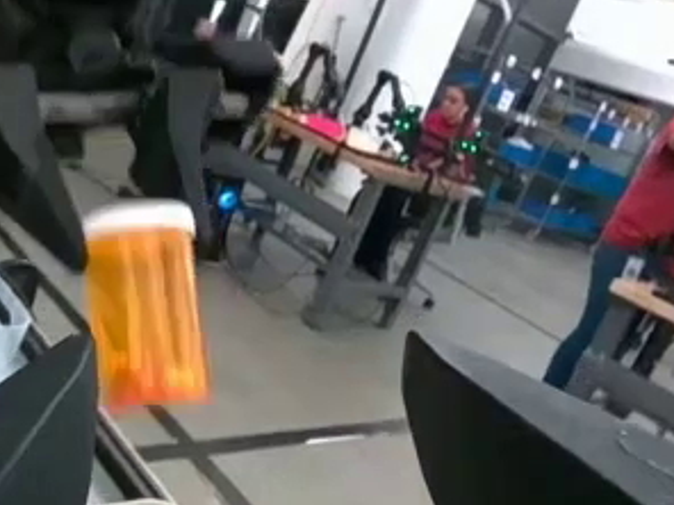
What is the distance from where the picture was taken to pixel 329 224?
3.65 meters

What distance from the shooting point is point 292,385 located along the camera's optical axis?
10.541 feet

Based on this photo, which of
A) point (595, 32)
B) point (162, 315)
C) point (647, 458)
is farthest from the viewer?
point (595, 32)

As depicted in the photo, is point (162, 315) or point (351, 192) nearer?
point (162, 315)

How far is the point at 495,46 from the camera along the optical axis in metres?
4.81

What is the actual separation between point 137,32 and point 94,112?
0.04m

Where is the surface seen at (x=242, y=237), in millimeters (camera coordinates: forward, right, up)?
(4139, -540, 85)

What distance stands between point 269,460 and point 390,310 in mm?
1687

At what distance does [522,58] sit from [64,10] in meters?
5.01

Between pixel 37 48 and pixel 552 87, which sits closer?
pixel 37 48

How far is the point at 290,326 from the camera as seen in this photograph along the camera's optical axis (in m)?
3.94

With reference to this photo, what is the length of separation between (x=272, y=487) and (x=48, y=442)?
94.81 inches

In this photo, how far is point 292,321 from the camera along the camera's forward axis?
13.188ft

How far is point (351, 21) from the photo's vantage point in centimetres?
509.5

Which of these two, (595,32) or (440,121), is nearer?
(440,121)

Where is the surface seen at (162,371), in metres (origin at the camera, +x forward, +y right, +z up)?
(0.258, -0.062, -0.043)

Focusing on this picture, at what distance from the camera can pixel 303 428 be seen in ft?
9.32

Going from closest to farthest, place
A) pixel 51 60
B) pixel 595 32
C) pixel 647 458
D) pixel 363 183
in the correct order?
1. pixel 647 458
2. pixel 51 60
3. pixel 363 183
4. pixel 595 32

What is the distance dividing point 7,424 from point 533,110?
17.886 ft

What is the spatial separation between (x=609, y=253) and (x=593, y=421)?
3.50 m

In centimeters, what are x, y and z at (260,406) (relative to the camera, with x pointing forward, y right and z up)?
(290.1, -30.6, -60.2)

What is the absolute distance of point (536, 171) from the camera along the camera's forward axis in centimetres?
544.1

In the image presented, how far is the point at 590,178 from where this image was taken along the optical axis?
535.7 centimetres
